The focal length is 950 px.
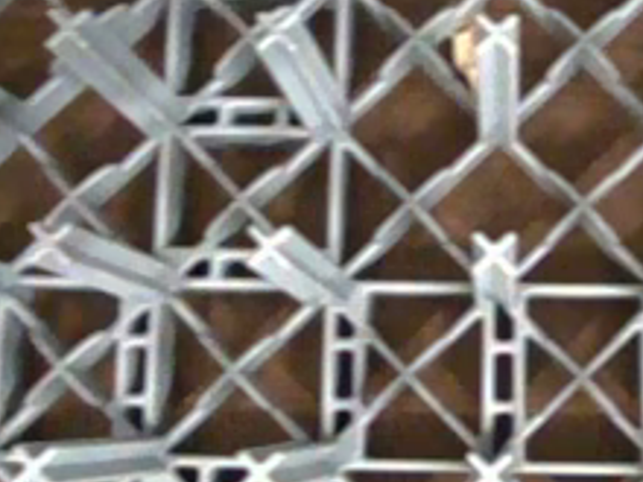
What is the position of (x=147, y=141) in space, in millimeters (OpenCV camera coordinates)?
(-53, -31, 323)

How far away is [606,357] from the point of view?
28.4 cm

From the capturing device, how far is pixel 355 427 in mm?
295

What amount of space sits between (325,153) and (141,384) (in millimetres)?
95

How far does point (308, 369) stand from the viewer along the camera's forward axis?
1.017ft

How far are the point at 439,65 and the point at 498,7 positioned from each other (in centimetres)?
2.9

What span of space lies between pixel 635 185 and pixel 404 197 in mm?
75

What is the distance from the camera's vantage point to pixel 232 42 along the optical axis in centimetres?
33.3

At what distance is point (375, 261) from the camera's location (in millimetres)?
308

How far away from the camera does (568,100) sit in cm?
31.2

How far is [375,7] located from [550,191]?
84 mm

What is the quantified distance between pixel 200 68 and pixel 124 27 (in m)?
0.03

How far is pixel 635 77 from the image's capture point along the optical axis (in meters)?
0.31

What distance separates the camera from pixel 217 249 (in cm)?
31.5

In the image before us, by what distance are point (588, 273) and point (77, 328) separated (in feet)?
0.55

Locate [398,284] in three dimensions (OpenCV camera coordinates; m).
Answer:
(0.025, 0.014, 0.301)

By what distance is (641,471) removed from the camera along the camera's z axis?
27.5 cm

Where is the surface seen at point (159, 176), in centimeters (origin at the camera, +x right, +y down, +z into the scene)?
(-5.1, -2.0, 32.8)
